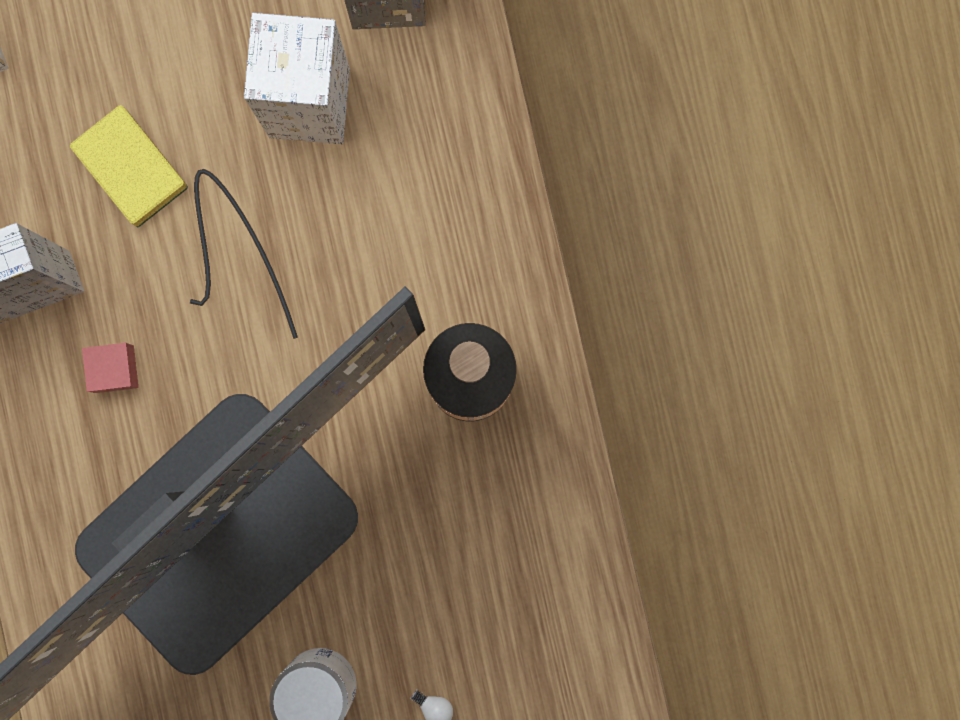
the bottle at (469,371) / the cube at (110,368) distance (centimetres): 41
point (248,530) z distance from camera (centimetres): 164
Euclidean point (248,530)–point (8,291) (centimetres): 31
range to the bottle at (469,371) (centimetres): 136
camera range to point (438,713) (centimetres): 162
the bulb at (433,706) distance from viewpoint (centimetres): 162
straight-line distance the bulb at (433,706) to point (310,121) (centimetres): 53
point (797,192) or the cube at (110,368) nearer camera: cube at (110,368)
